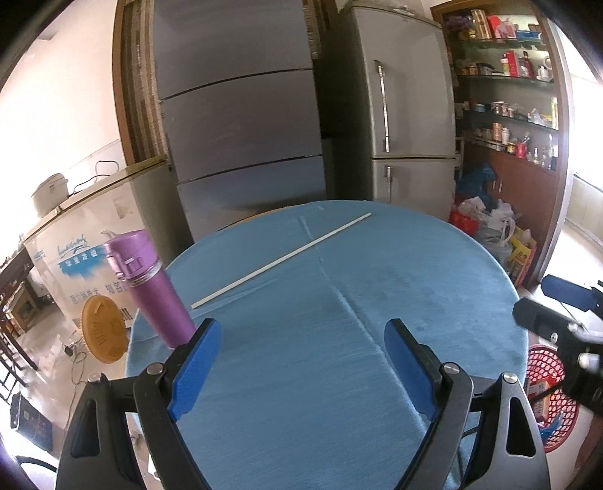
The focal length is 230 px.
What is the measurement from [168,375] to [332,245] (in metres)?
0.520

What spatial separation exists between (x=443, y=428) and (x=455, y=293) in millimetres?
416

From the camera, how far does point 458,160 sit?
128.7 cm

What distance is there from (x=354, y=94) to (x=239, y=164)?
2.116 ft

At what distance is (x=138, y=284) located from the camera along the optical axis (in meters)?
0.231

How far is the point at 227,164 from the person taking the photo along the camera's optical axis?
749 millimetres

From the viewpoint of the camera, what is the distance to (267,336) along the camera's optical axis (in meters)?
0.355

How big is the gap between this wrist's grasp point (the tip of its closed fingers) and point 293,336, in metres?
0.238

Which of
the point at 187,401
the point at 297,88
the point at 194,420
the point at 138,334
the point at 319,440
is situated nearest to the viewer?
the point at 187,401

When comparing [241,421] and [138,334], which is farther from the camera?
[138,334]

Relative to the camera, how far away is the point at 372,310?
1.232 feet

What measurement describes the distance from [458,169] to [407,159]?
85.9 cm

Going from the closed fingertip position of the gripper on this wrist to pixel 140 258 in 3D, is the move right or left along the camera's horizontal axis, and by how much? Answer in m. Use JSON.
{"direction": "left", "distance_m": 0.187}

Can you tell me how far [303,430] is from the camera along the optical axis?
0.728ft

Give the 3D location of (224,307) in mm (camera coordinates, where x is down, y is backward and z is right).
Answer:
(94, -423, -146)

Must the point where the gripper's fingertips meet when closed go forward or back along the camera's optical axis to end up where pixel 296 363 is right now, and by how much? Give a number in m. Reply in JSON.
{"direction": "forward", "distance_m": 0.177}

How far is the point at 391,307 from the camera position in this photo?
37.4cm

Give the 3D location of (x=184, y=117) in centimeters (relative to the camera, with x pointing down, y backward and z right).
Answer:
(-48.1, -61.5, -39.7)

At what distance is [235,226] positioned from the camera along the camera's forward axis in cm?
74.4

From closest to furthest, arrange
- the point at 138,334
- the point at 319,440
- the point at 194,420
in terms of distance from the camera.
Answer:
the point at 319,440
the point at 194,420
the point at 138,334

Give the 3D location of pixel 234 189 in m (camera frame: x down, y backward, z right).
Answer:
(-0.253, -0.805, -0.243)

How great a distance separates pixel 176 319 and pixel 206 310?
0.139 meters

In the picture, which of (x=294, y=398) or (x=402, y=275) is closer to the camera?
(x=294, y=398)

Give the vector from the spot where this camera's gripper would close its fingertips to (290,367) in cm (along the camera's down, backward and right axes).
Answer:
(12.0, -17.3, -1.5)

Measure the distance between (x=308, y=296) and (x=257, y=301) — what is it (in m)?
0.095

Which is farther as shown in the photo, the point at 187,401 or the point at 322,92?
the point at 322,92

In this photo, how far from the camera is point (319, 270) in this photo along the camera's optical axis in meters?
0.485
